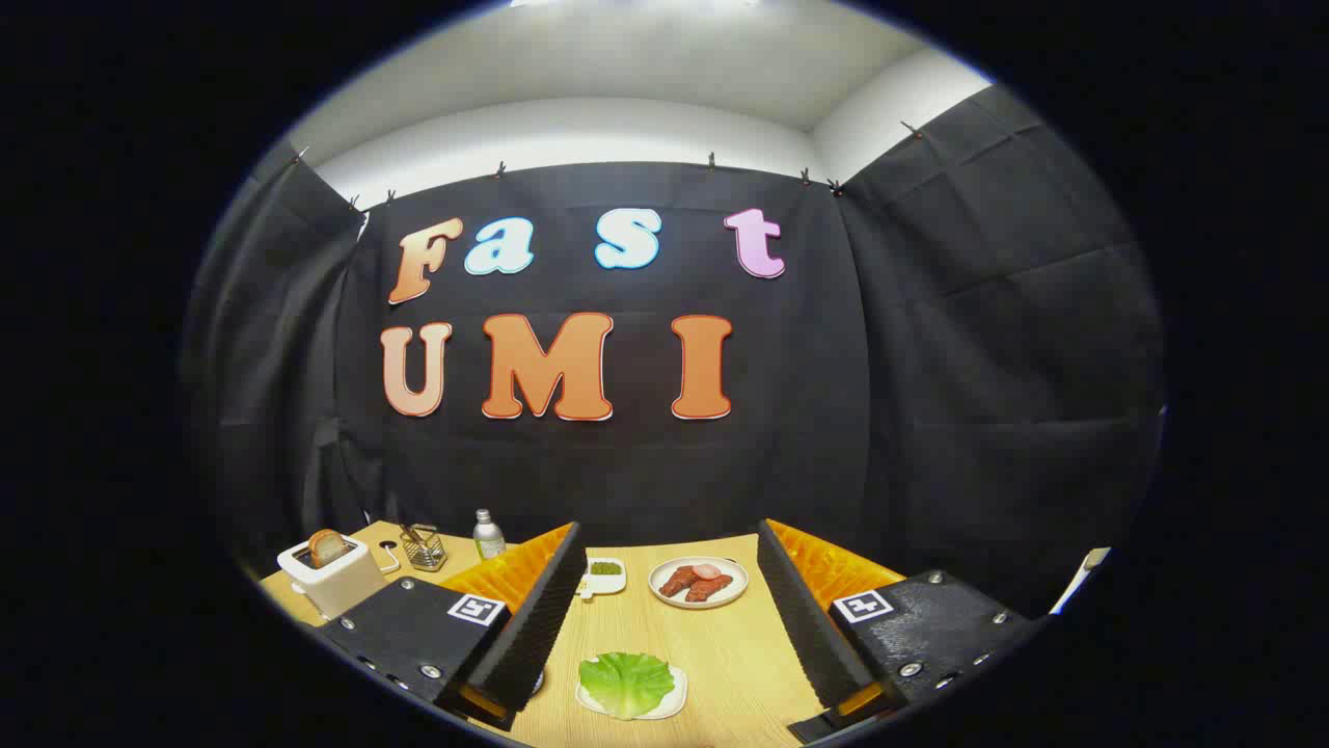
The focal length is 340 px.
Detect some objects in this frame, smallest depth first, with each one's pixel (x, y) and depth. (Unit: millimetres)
- clear glass bottle: [490, 542], 525 mm
- white plate: [594, 584], 566 mm
- orange letter: [394, 340], 798 mm
- orange letter: [426, 247], 814 mm
- blue letter: [503, 247], 841 mm
- orange letter: [574, 356], 849 mm
- blue letter: [630, 241], 882 mm
- orange letter: [701, 397], 893 mm
- pink letter: [752, 230], 929 mm

